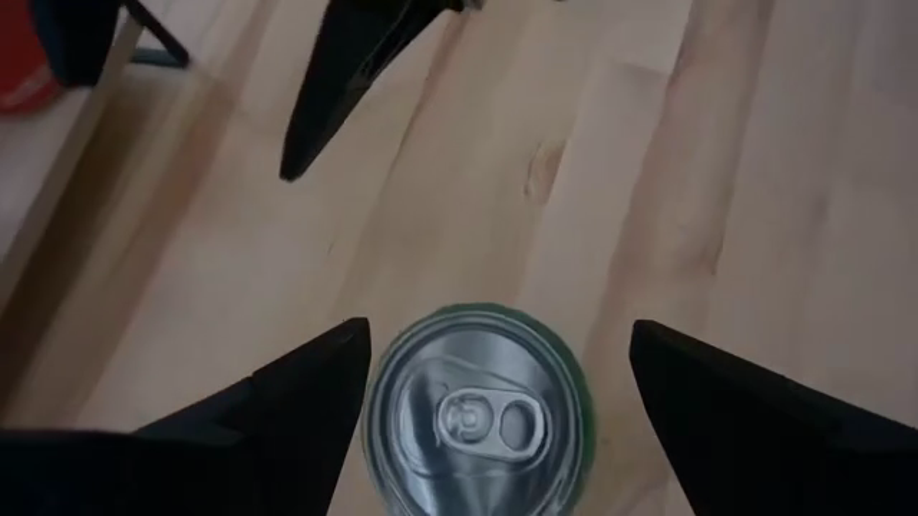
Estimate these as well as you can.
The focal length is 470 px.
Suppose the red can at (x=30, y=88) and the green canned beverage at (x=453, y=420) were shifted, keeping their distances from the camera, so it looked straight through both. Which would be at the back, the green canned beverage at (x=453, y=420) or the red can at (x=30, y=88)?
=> The red can
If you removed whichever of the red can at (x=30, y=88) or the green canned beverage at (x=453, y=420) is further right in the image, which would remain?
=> The red can
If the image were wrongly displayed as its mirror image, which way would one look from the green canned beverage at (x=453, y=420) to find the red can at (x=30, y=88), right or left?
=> Right
